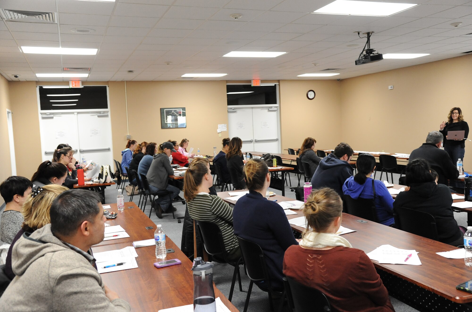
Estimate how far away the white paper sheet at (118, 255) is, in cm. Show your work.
Edges: (96, 260), (136, 252)
True size across the line of sight ≈ 27.0 cm
Apparent size = √((136 - 96)² + (260 - 252)²) = 41 px
Focal length ≈ 370 px
Distance from the camera = focal length × true size / apparent size = 370 × 27.0 / 41 = 243.7 cm
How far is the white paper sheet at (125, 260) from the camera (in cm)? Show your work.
Edges: (97, 267), (136, 261)
True size across the line of sight ≈ 24.1 cm
Apparent size = √((136 - 97)² + (267 - 261)²) = 39 px
Distance from the camera = focal length × true size / apparent size = 370 × 24.1 / 39 = 228.6 cm
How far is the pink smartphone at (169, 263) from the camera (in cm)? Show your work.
Edges: (154, 265), (180, 260)
True size across the line of sight ≈ 16.1 cm
Apparent size = √((180 - 154)² + (265 - 260)²) = 26 px
Distance from the camera = focal length × true size / apparent size = 370 × 16.1 / 26 = 229.1 cm
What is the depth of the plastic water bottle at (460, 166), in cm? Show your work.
Edges: (459, 158), (460, 175)
True size across the line of sight ≈ 24.5 cm
Apparent size = √((460 - 459)² + (175 - 158)²) = 17 px
Distance from the camera = focal length × true size / apparent size = 370 × 24.5 / 17 = 533.2 cm
